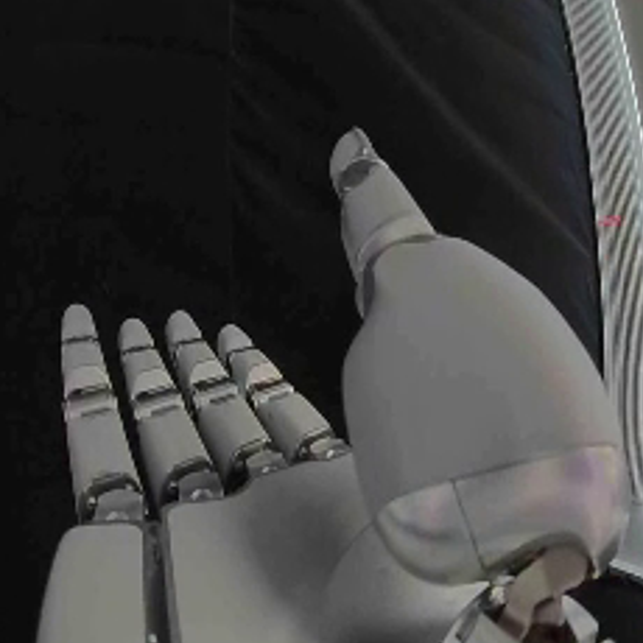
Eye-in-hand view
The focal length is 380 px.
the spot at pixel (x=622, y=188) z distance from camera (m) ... 0.926
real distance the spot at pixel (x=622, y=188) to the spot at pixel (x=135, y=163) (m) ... 1.318
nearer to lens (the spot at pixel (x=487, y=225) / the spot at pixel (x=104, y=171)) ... spot at pixel (x=104, y=171)
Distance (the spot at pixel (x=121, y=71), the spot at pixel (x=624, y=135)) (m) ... 1.376
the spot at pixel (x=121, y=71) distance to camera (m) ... 0.480
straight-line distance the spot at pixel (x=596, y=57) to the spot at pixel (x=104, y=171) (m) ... 1.478
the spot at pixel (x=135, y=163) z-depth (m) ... 0.500
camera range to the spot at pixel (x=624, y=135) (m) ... 0.899
